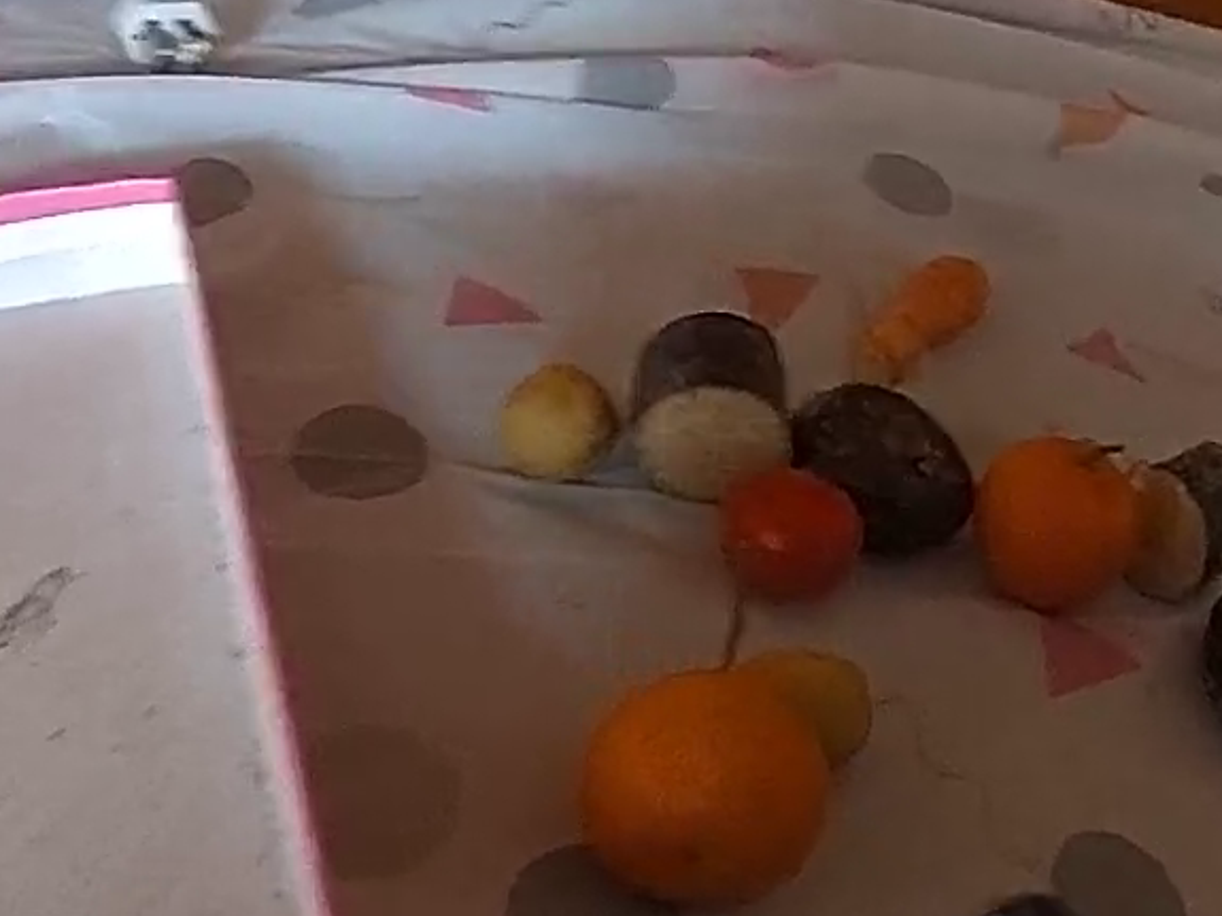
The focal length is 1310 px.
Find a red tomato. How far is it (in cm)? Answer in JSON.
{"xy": [781, 530], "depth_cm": 25.8}
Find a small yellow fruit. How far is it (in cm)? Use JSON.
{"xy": [815, 683], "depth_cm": 22.9}
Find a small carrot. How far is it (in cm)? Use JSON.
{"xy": [934, 309], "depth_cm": 33.5}
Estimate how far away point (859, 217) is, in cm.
37.9
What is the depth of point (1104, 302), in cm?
36.8
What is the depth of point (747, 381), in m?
0.27
